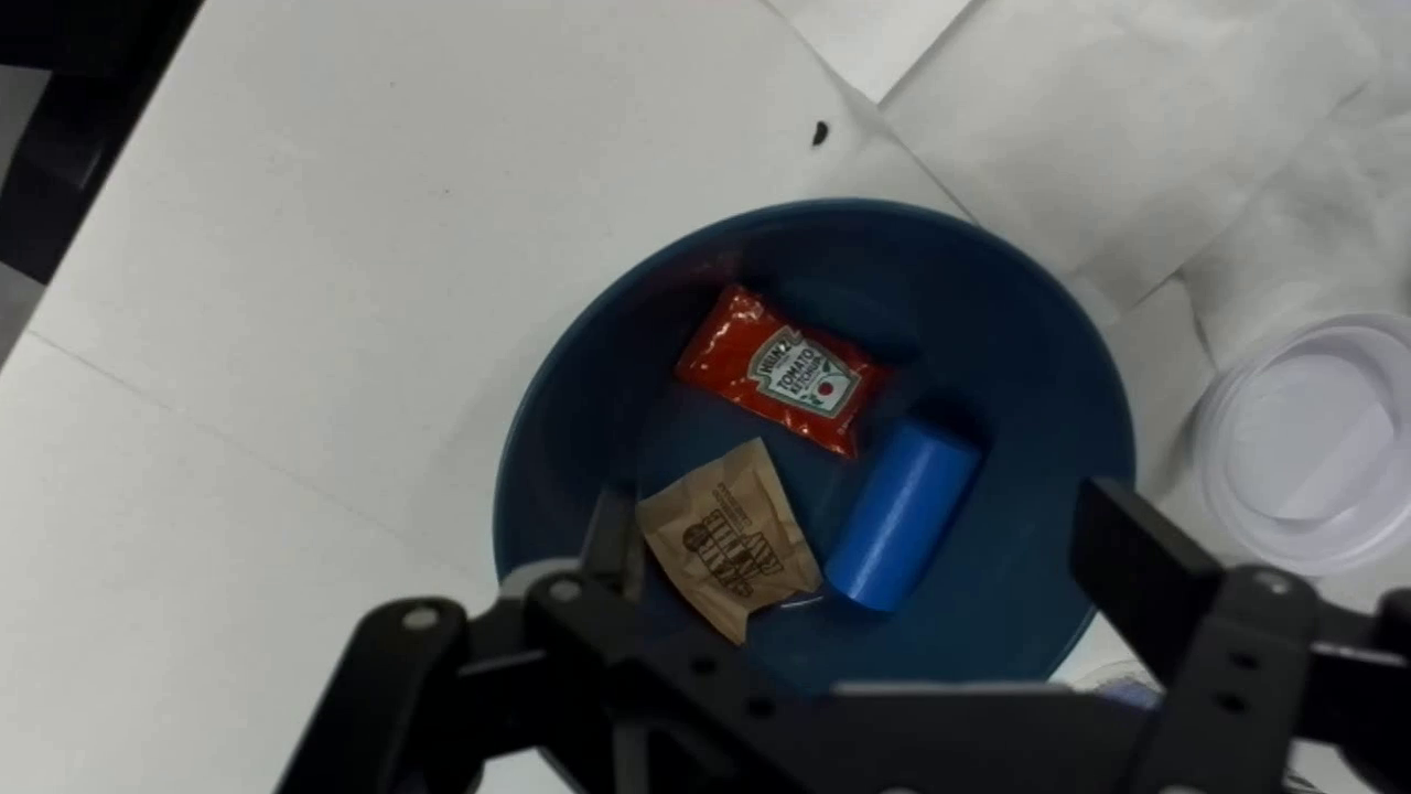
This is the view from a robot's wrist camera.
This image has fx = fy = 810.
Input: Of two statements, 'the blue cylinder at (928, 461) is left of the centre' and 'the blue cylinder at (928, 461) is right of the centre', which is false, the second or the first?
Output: the first
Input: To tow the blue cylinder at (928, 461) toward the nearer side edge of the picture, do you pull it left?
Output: no
